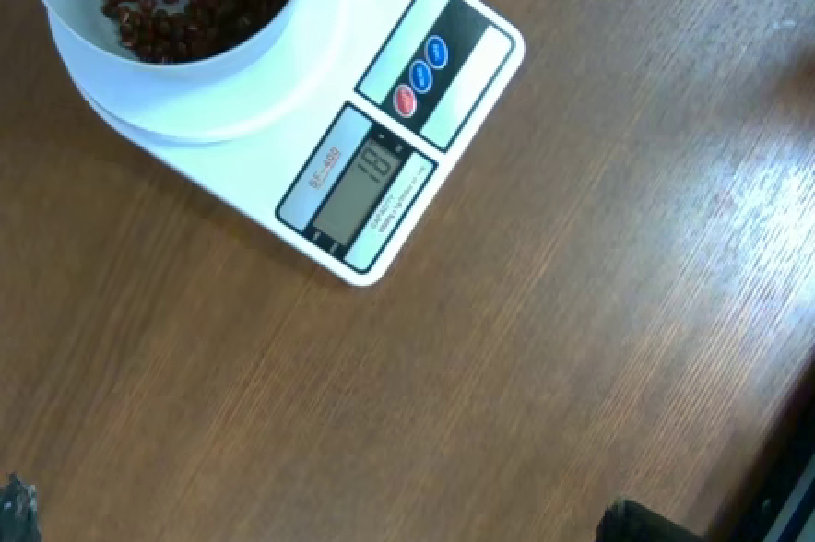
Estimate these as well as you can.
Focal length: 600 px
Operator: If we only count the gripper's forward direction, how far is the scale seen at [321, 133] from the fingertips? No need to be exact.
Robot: 0.23 m
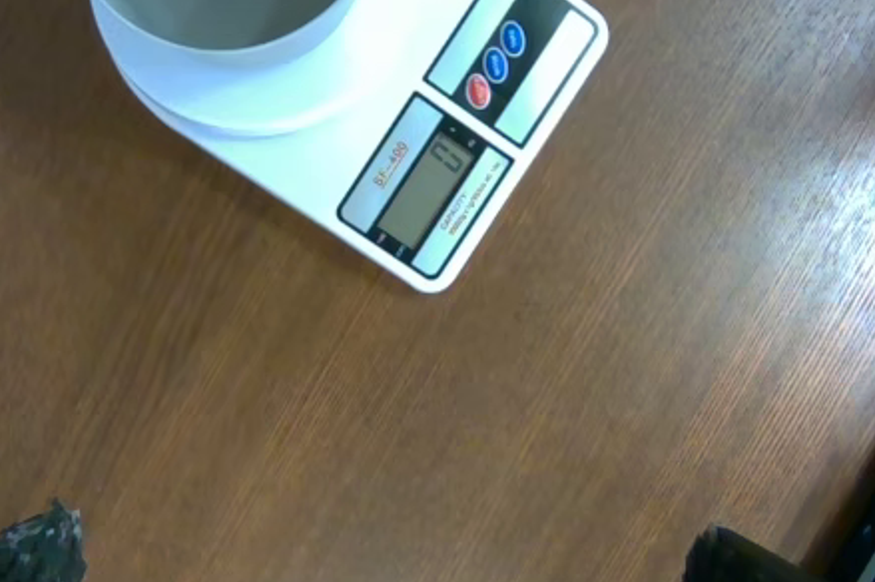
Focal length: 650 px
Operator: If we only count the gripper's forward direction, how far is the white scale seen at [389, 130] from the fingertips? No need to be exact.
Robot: 0.23 m
